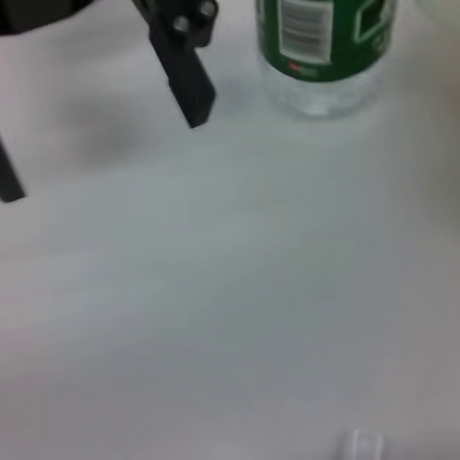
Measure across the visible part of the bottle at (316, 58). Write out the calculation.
Physical size ≈ 5.2 cm
Edges: (261, 58), (382, 58)
Size in the image = 382 − 261 = 121 px
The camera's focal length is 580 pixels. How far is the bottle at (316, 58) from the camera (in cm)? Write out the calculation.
Distance = focal length × physical size ÷ size in the image = 580 × 5.2 ÷ 121 = 24.9 cm
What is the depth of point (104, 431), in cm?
21.9
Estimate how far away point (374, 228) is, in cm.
24.6
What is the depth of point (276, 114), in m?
0.28
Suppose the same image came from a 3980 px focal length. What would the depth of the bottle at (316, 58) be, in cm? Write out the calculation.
Distance = focal length × physical size ÷ size in the image = 3980 × 5.2 ÷ 121 = 171.0 cm
